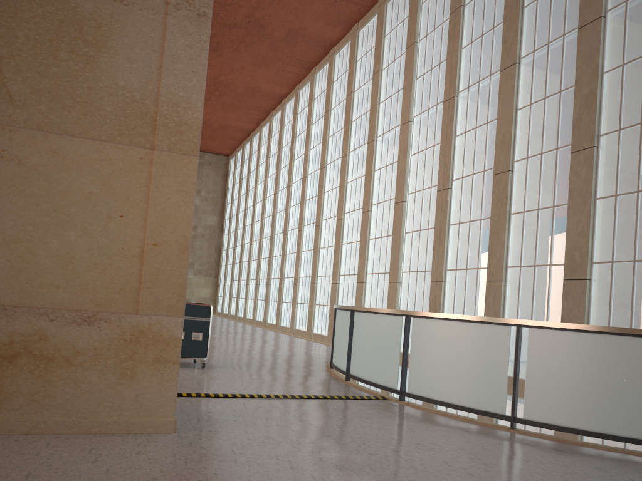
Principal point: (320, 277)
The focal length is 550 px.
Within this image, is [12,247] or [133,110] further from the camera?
[133,110]

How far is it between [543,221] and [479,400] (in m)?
8.70

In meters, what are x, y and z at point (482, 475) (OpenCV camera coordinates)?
(1.80, 2.21, 6.17)

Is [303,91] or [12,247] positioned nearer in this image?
[12,247]

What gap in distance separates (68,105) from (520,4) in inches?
634

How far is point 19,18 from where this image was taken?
6.45 meters

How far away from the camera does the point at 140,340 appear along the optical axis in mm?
6841

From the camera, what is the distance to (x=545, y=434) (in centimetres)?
855

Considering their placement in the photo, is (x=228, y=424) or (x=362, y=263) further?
(x=362, y=263)

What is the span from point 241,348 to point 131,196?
12907 millimetres

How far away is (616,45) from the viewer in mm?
14324

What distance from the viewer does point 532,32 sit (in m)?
17.4

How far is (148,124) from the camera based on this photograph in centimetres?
695

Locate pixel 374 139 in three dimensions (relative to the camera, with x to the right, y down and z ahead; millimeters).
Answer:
(2611, -6672, 27019)

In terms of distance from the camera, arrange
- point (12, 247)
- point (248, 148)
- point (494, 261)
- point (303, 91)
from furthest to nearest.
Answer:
point (248, 148) → point (303, 91) → point (494, 261) → point (12, 247)

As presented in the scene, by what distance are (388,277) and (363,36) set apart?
548 inches

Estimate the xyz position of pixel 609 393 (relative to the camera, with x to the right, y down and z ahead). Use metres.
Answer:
(4.20, 1.70, 8.09)

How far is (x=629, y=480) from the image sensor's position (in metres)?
6.44

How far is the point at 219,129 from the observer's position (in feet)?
171

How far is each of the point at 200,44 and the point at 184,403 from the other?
534cm

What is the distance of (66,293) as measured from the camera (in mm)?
6578

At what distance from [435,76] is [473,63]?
2.60m

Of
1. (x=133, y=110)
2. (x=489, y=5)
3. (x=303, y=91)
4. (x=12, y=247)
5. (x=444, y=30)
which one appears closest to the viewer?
(x=12, y=247)
